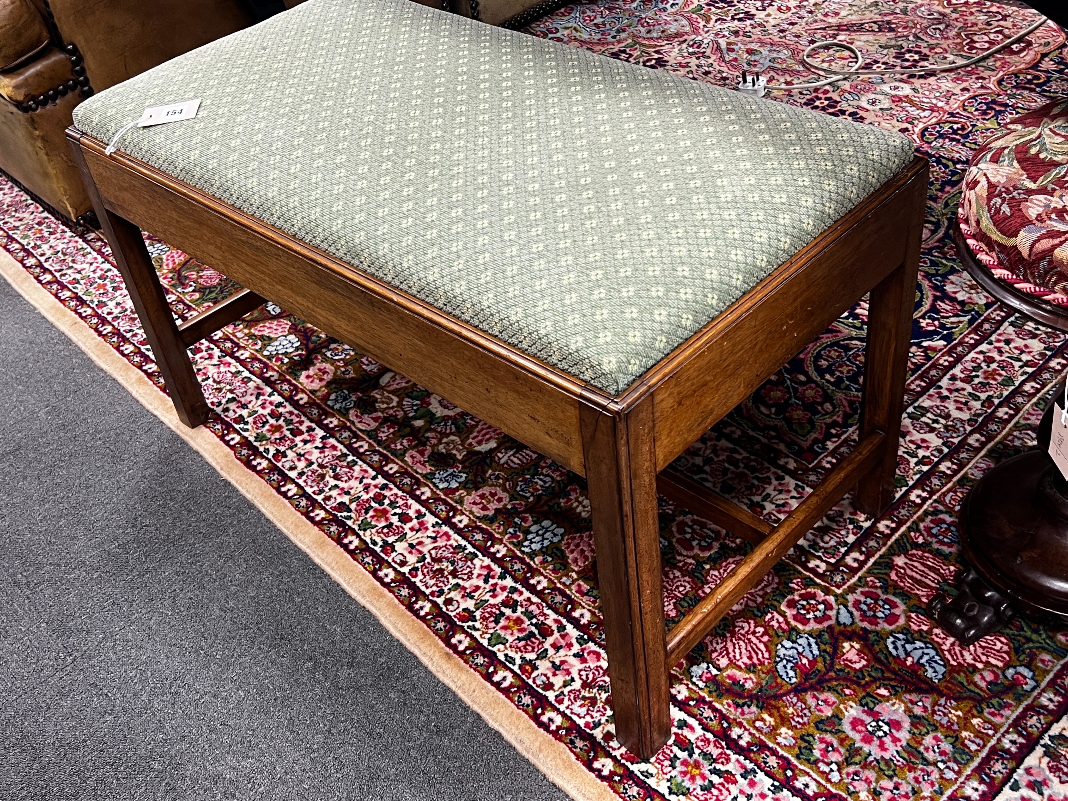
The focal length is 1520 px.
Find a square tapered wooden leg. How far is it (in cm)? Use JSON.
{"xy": [630, 569], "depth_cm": 136.6}
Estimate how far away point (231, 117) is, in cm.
163.2
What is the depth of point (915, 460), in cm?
177.2
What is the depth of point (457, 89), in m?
1.625
